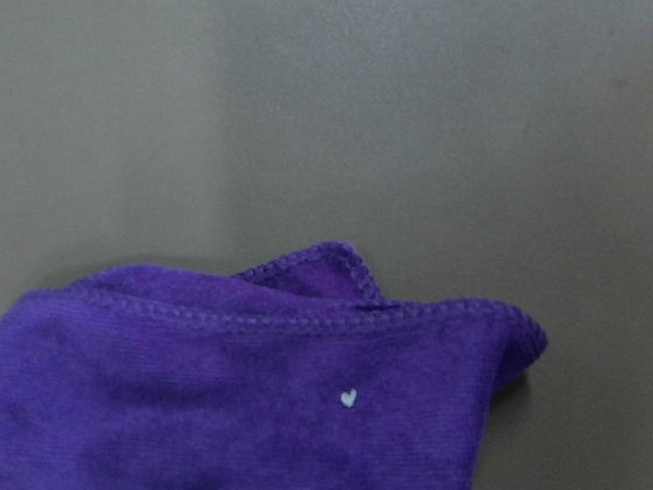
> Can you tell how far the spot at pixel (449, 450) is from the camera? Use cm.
14.5
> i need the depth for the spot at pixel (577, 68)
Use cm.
17.1
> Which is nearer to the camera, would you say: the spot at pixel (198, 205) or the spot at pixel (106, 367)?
spot at pixel (106, 367)
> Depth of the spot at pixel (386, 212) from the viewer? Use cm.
17.5
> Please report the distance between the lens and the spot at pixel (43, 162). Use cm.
18.8
